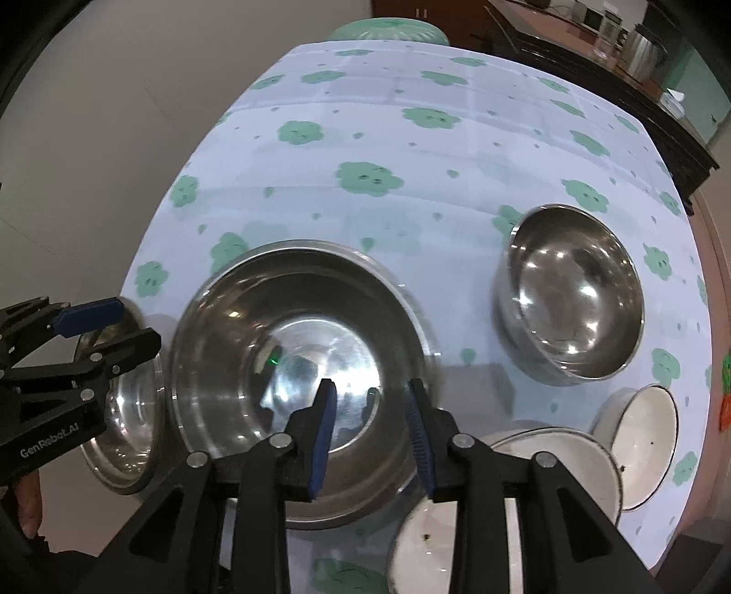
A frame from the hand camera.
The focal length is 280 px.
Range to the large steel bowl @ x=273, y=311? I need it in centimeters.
It's about 20.4 centimeters away.
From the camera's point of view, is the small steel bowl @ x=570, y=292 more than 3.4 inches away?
Yes
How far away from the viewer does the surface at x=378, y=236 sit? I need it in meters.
The surface at x=378, y=236 sits about 0.231 meters away.
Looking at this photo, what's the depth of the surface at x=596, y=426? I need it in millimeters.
167 millimeters.
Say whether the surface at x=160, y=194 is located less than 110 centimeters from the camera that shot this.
Yes
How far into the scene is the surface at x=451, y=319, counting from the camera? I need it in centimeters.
That's 20.8 centimeters.
